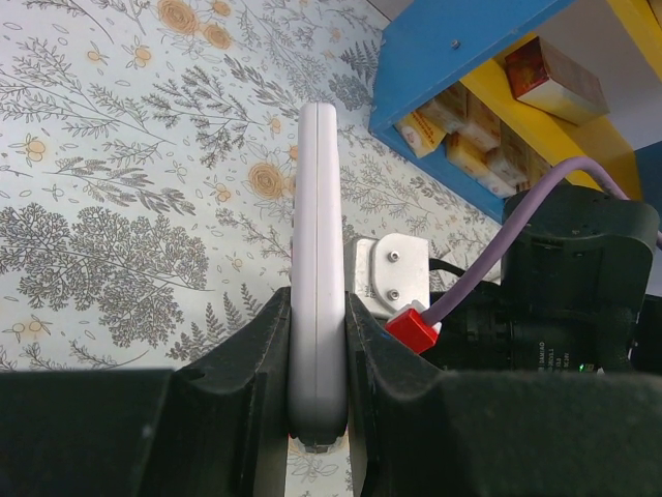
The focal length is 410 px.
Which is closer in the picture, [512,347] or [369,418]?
[369,418]

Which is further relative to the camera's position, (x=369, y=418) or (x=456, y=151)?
(x=456, y=151)

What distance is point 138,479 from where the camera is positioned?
1.32 inches

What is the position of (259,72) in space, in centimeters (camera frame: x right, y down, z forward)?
(-6.9, -19.3, 43.6)

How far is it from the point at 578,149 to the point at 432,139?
21.3 centimetres

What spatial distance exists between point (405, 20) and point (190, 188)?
0.385 m

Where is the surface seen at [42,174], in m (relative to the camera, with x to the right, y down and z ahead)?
(-0.203, -0.056, 0.291)

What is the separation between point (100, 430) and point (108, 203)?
0.323 metres

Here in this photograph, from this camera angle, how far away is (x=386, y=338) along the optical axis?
0.098m

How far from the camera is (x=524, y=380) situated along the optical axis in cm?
3.4

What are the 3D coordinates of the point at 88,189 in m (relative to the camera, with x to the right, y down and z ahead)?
(-0.179, -0.047, 0.307)

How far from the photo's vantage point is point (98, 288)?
295mm

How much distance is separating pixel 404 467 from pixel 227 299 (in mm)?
310

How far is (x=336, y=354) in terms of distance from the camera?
11.0 centimetres

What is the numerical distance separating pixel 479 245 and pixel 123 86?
19.84 inches

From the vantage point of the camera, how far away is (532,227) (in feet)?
0.664

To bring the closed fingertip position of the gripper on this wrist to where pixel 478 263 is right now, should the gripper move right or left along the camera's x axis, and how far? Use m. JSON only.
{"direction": "right", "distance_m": 0.065}

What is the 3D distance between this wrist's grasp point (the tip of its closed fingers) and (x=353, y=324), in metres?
0.041

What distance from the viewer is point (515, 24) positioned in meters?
0.367

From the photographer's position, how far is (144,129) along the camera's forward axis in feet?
1.132

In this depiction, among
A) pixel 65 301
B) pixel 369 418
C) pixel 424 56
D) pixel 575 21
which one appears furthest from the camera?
pixel 575 21

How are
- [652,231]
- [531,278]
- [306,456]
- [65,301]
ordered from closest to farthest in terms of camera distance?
[652,231] < [531,278] < [65,301] < [306,456]

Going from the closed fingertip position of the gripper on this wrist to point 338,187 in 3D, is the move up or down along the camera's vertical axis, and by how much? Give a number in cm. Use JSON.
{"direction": "up", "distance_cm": 4.1}

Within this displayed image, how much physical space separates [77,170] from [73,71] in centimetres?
8.5

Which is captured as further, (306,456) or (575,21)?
(575,21)

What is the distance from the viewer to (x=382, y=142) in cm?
53.2

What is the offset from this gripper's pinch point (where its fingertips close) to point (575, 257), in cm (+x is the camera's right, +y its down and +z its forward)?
(12.5, -1.6, 4.8)
